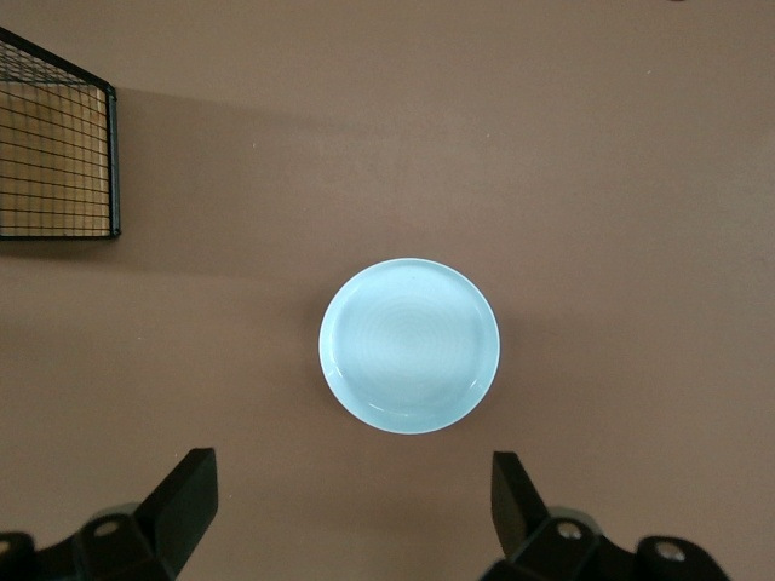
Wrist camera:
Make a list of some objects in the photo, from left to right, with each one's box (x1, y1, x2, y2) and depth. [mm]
- black wire basket: [0, 28, 120, 240]; 468 mm
- light blue plate: [318, 258, 500, 435]; 497 mm

